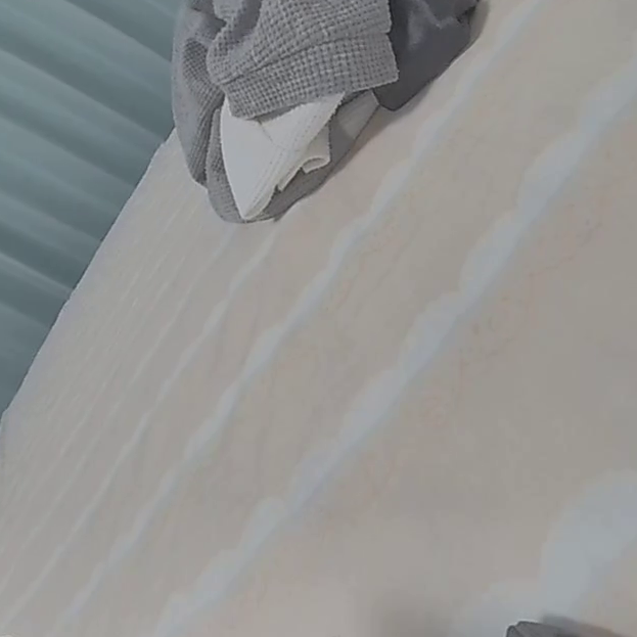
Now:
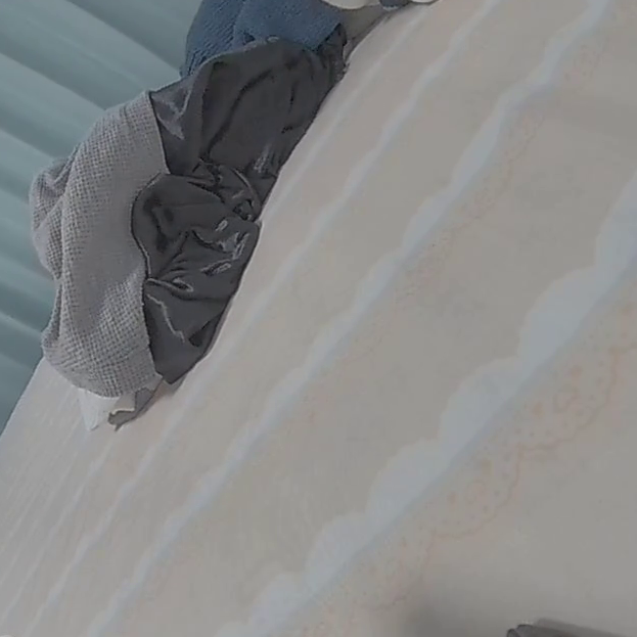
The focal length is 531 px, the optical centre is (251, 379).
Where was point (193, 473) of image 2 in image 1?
[560, 103]
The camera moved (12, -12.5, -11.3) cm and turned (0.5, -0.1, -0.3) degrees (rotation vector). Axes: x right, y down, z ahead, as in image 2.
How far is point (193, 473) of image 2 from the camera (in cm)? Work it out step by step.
Match in image 1: (560, 103)
Lens distortion: too large to triangulate
Depth by eye ≈ 24.8 cm
